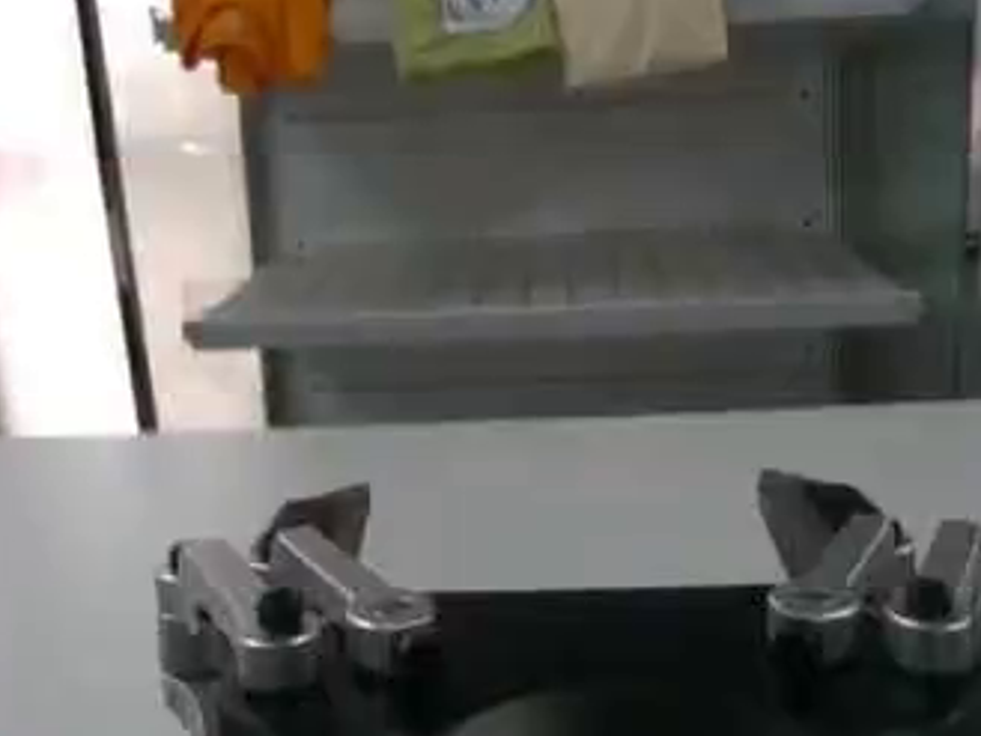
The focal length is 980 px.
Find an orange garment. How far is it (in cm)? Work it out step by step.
Position in the image: (254, 1)
Endpoints: (174, 25), (326, 25)
Size in the image = 326 - 174 = 152 px
Real size ~ 18.1 cm
Depth = focal length * real size / size in the image = 980 * 18.1 / 152 = 116.7 cm
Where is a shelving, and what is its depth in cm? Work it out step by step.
Position in the image: (606, 281)
Endpoints: (226, 300), (882, 274)
Size in the image = sqrt((882 - 226)**2 + (300 - 274)**2) = 657 px
Real size ~ 86.6 cm
Depth = focal length * real size / size in the image = 980 * 86.6 / 657 = 129.2 cm
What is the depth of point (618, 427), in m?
0.63
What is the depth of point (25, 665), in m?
0.40
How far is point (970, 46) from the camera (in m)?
1.01
